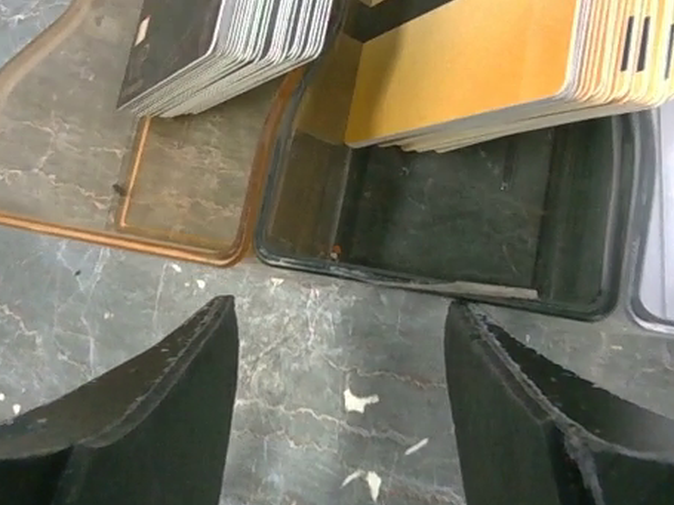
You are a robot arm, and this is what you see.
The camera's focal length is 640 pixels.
depth at the spot at <375, 213>	211 millimeters
depth to the spot at <412, 486>	196 millimeters
the spot at <331, 108> camera range	208 millimeters
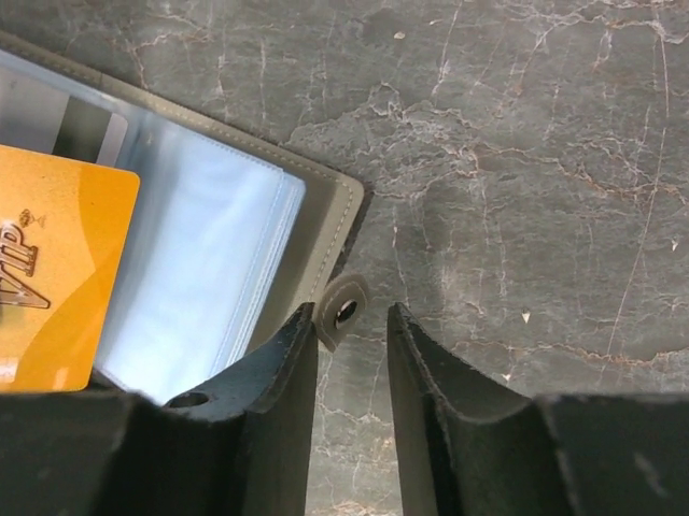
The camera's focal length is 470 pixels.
depth at the spot at <446, 91>	160 millimeters
depth to the spot at <561, 426>	32 millimeters
the spot at <621, 229> camera range	161 millimeters
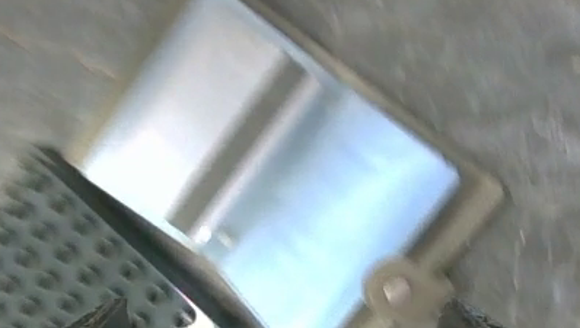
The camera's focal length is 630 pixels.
depth at the spot at <8, 238>	296 millimeters
depth to the spot at <477, 247>	244 millimeters
the spot at <405, 165> camera range	232 millimeters
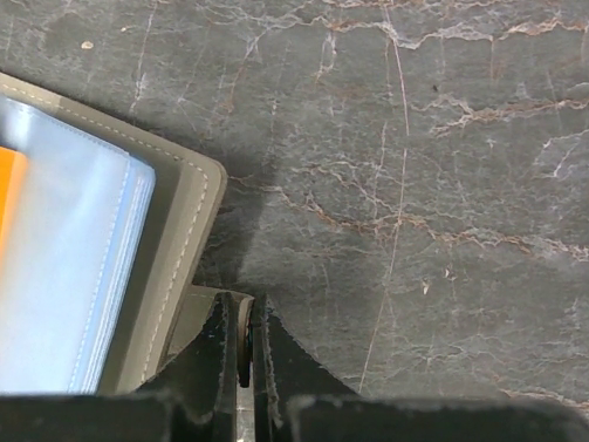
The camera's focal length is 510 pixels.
depth at the spot at <476, 20>	145 millimeters
depth to the spot at <374, 335>	154 millimeters
the spot at <247, 140> camera range	148 millimeters
